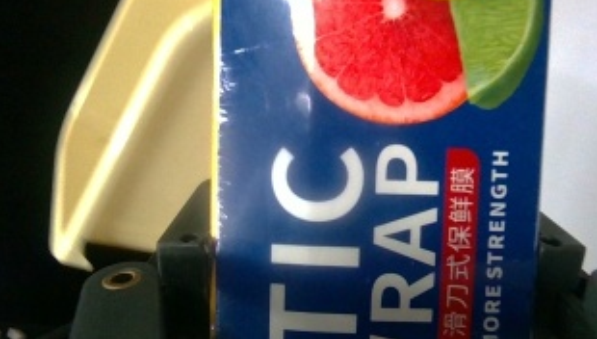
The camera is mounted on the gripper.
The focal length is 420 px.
Camera-to-box at [382, 243] range? (Unit: inches) Number only.

2.7

What's the distance from my viewpoint to the point at [420, 43]? (Unit: inches) Number only.

2.7

What's the camera's distance to the point at [151, 284]? (Unit: inches) Number only.

2.8

How far would I have to move to get from the point at [318, 54] to the box at [382, 243] in a straight line? (Unit: inches) Number only.

1.3

